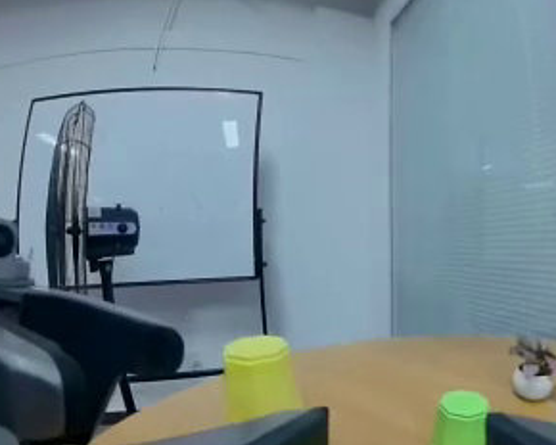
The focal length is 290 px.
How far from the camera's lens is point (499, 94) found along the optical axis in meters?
0.737

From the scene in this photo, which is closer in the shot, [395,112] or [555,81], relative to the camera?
[555,81]

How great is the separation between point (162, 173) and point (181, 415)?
1219mm

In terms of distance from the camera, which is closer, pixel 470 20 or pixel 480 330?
pixel 480 330

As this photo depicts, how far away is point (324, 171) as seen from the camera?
1.705m

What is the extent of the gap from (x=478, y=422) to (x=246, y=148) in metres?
1.418

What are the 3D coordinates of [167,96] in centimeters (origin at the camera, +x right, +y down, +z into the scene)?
(-55.6, -59.8, 146.8)

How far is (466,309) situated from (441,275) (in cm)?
20.0

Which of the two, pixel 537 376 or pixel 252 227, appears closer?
pixel 537 376

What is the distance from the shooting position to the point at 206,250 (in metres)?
1.400

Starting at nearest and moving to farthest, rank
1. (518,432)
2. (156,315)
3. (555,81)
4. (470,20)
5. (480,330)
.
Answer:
(518,432) < (555,81) < (480,330) < (470,20) < (156,315)

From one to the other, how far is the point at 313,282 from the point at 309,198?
1.563 ft

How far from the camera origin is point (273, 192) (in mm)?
1695

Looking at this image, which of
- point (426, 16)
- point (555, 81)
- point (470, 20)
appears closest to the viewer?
point (555, 81)

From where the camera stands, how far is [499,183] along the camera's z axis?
72.9 cm

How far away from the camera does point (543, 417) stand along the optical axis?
0.199 meters

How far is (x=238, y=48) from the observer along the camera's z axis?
183.0 cm

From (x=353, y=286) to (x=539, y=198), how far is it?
1.172 metres

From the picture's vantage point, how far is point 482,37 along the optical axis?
0.821m

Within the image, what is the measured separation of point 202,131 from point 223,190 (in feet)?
0.995

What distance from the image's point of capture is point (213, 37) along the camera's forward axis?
1838mm

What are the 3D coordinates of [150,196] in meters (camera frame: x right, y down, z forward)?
(-0.587, -0.124, 1.421)

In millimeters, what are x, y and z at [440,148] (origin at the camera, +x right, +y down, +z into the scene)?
(639, -332, 1067)
